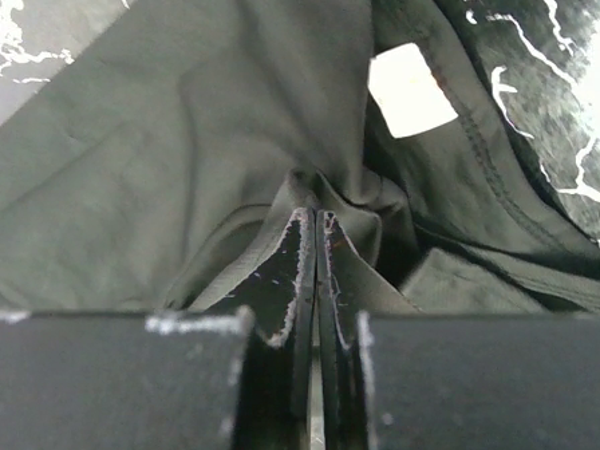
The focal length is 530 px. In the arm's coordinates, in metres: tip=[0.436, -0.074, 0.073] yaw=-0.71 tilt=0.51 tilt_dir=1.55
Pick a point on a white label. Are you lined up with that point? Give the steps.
White label: at (406, 93)
Spot straight below the gripper: (369, 135)
Gap right in the image: about 0.013 m
Gap up in the image: about 0.019 m
Image right, in the arm's axes = (cos(yaw), sin(yaw)) = (cos(-0.71), sin(-0.71)) = (0.758, -0.652)
Image up, in the arm's axes = (-sin(yaw), cos(yaw)) = (0.652, 0.758)
Move = gap right * image right + gap up * image up = 0.013 * (0.758, -0.652) + 0.019 * (0.652, 0.758) = (0.022, 0.006) m
New position = tip + move = (0.436, -0.074) + (0.022, 0.006) = (0.458, -0.068) m
Distance to move = sqrt(0.022^2 + 0.006^2) = 0.023 m
Lined up (within 0.02 m)? 0.023 >= 0.02, so no
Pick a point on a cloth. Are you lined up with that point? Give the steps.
Cloth: at (142, 184)
Spot straight below the gripper: (369, 135)
Gap right in the image: about -0.113 m
Gap up in the image: about -0.044 m
Image right, in the arm's axes = (cos(yaw), sin(yaw)) = (cos(-0.71), sin(-0.71)) = (0.758, -0.652)
Image up, in the arm's axes = (-sin(yaw), cos(yaw)) = (0.652, 0.758)
Move = gap right * image right + gap up * image up = -0.113 * (0.758, -0.652) + (-0.044) * (0.652, 0.758) = (-0.114, 0.040) m
New position = tip + move = (0.436, -0.074) + (-0.114, 0.040) = (0.322, -0.034) m
Distance to move = sqrt((-0.114)^2 + 0.040^2) = 0.121 m
Lined up (within 0.02 m)? 0.121 >= 0.02, so no
